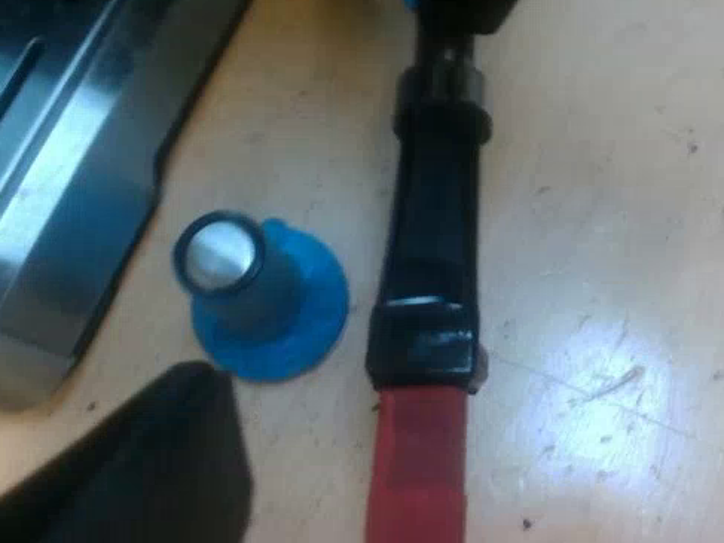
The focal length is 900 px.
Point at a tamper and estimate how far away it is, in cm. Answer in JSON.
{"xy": [260, 299], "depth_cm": 25.1}
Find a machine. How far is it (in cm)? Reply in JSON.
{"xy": [89, 81], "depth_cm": 27.2}
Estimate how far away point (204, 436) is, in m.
0.10
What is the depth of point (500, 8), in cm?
22.0
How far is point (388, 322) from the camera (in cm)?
19.7
